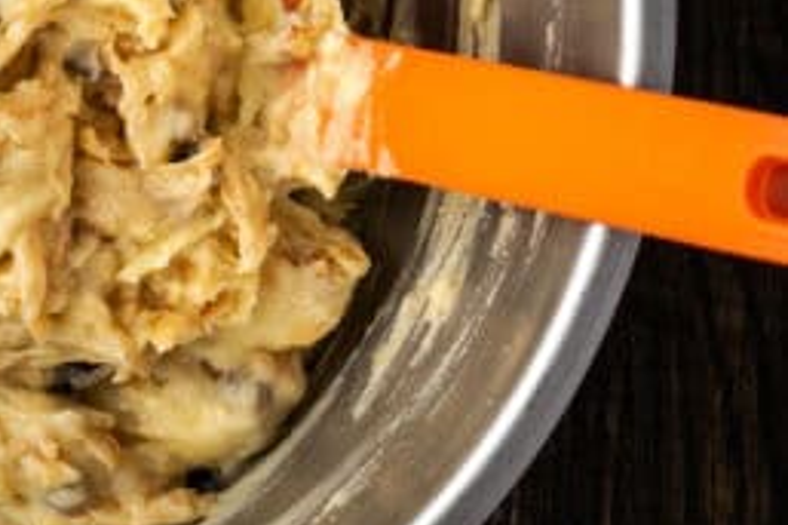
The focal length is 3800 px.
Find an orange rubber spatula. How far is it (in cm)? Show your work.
Pixel: (574, 148)
Edges: (363, 102), (786, 194)
Apparent span = √((786 − 363)² + (194 − 102)²) = 433 px
Real span ≈ 6.2 cm
Depth = focal length × real span / apparent span = 3800 × 6.2 / 433 = 54.4 cm
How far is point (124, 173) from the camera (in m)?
0.579
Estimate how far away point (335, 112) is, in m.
0.573
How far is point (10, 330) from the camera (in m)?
0.581
